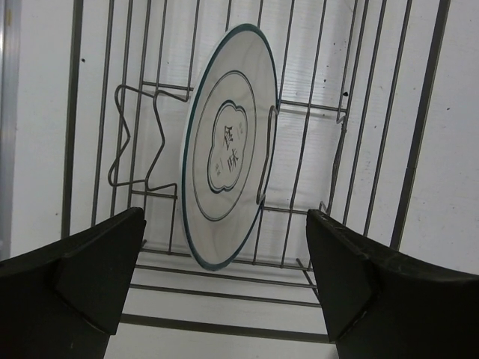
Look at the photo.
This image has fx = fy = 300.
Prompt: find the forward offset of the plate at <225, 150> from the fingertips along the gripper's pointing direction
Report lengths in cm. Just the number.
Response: 7.9

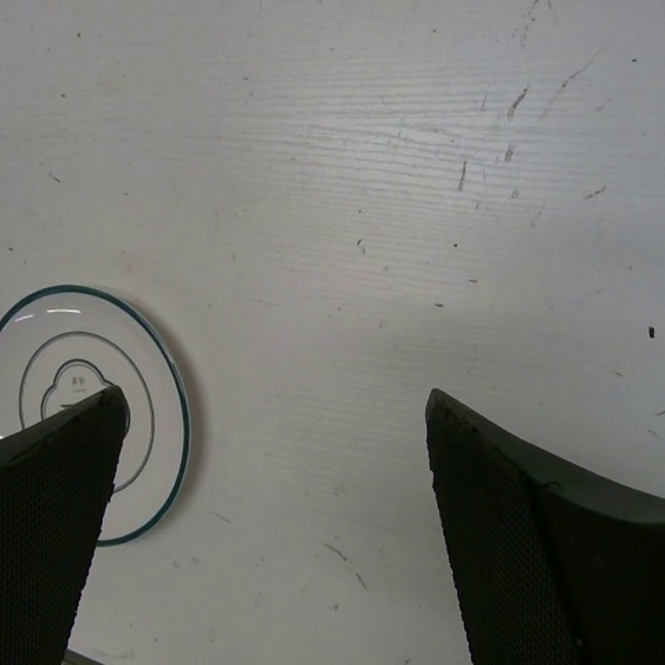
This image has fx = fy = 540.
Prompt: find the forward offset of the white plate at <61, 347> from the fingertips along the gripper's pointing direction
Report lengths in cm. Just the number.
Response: 16.2

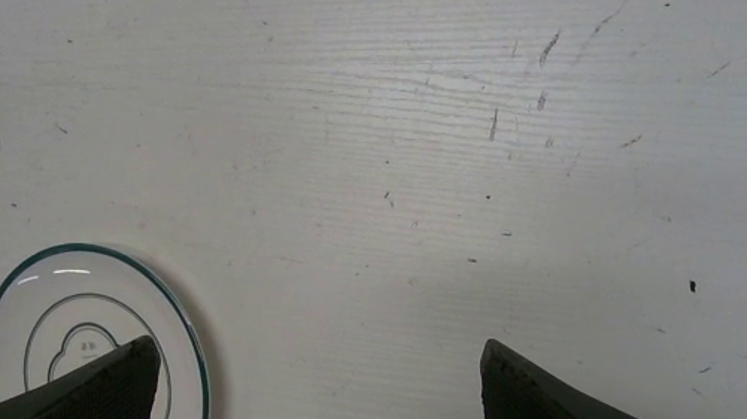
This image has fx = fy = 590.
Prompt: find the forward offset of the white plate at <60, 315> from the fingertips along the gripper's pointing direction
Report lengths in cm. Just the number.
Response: 15.2

